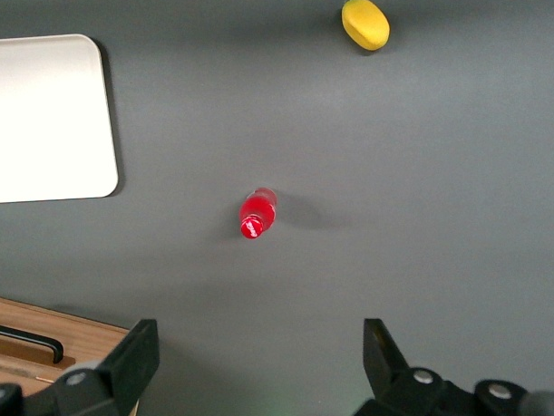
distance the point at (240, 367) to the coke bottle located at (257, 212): 358 millimeters
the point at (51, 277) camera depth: 643 millimeters
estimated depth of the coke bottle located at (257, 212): 480 millimeters
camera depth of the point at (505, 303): 636 millimeters
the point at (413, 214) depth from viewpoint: 608 millimeters
